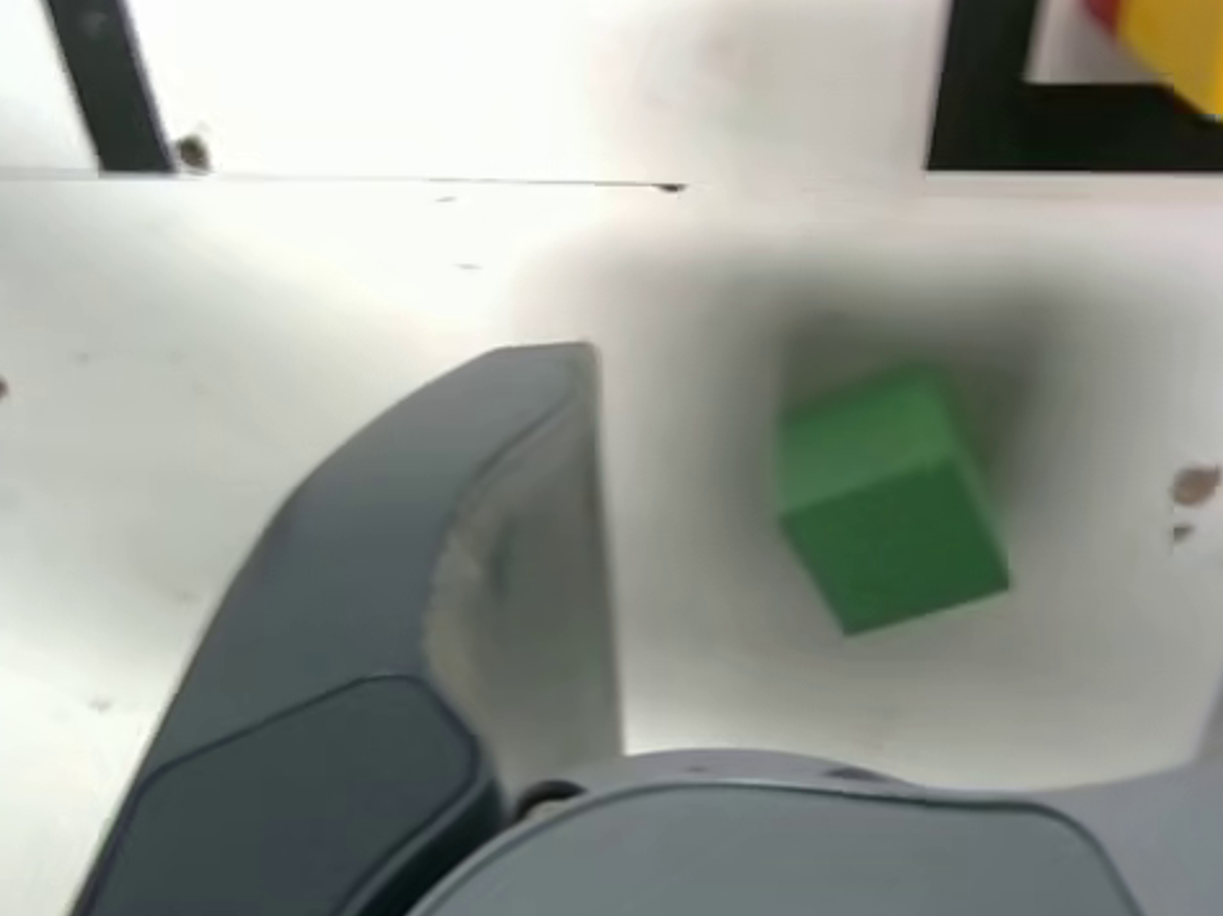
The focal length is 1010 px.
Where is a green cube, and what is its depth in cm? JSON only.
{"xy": [885, 516], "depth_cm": 21.3}
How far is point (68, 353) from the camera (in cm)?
27.2
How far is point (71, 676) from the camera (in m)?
0.35
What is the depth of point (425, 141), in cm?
22.3
